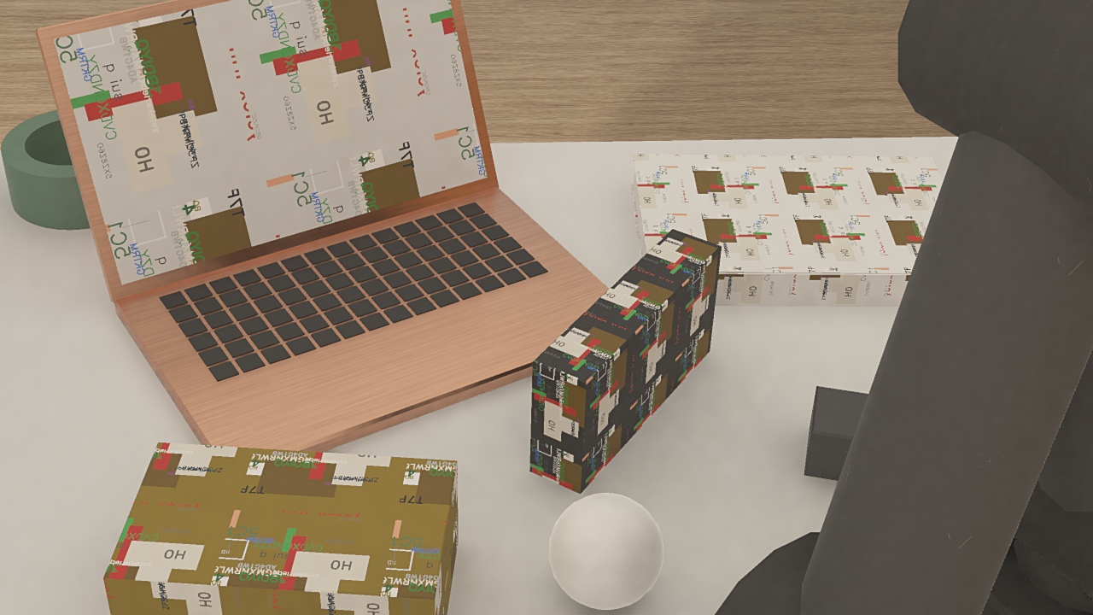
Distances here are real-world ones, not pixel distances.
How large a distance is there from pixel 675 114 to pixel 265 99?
2.002 meters

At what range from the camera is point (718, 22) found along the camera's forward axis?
3417 millimetres

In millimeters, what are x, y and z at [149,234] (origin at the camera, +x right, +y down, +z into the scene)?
(-289, -53, 1112)

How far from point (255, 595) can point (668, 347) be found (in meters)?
0.336

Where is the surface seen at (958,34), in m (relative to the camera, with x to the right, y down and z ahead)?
(0.165, -0.109, 0.613)

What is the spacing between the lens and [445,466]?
2.921 ft

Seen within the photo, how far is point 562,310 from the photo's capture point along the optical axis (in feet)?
3.645

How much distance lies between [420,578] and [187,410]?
267 millimetres

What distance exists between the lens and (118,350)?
3.538ft

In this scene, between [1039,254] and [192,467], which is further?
[192,467]

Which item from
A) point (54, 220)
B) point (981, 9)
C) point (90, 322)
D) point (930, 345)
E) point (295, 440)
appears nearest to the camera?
point (981, 9)

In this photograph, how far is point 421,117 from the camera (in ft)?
3.953

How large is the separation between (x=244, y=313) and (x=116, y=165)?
13.9 cm

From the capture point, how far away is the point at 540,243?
3.875 ft

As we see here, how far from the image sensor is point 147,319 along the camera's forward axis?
3.571 feet

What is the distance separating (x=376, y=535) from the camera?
2.767ft
